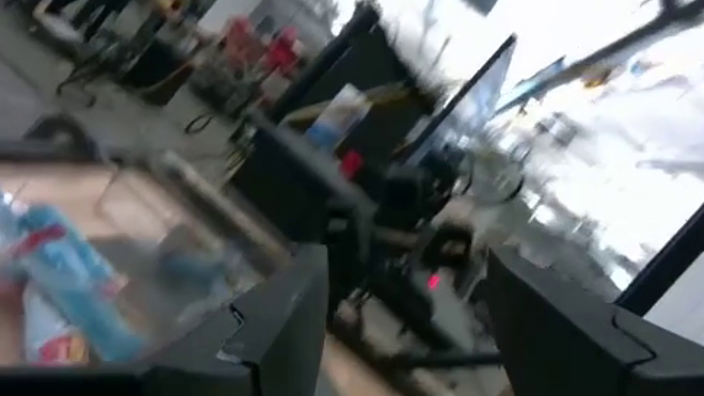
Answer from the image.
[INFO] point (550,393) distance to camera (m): 0.08
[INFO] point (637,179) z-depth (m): 3.43
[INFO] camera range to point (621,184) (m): 3.48
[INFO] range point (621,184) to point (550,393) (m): 3.96
